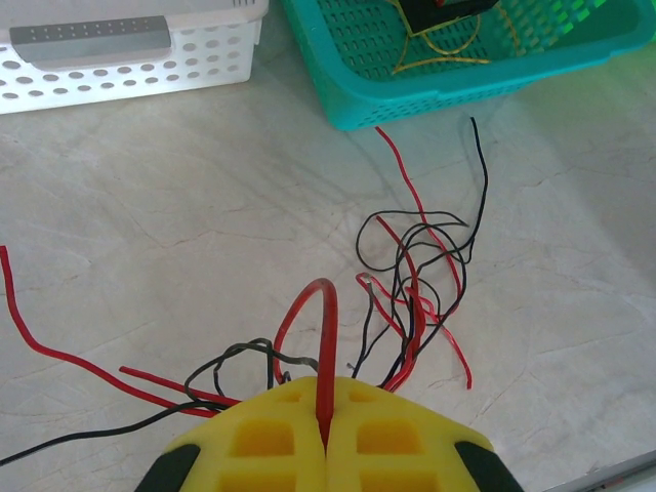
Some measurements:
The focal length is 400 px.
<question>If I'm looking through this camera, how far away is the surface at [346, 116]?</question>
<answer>about 30.0cm</answer>
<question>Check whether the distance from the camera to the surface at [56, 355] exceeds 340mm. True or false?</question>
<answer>false</answer>
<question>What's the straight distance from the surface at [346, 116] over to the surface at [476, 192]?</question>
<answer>about 13.2cm</answer>
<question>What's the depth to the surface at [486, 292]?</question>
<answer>about 32.3cm</answer>
